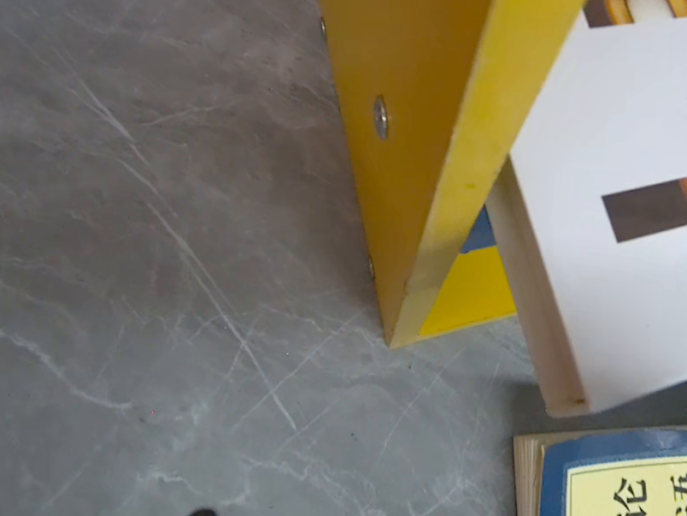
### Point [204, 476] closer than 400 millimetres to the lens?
Yes.

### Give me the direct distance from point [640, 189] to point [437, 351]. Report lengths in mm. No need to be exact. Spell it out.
One hundred sixty-five millimetres.

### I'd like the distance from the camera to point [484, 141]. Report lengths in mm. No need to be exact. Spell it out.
Eighty-six millimetres.

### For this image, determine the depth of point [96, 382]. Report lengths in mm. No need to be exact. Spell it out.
Two hundred seventy-eight millimetres.

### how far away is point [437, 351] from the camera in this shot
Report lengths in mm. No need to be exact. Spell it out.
Two hundred seventy-four millimetres.

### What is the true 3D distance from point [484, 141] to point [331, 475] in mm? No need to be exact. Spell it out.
Two hundred six millimetres.

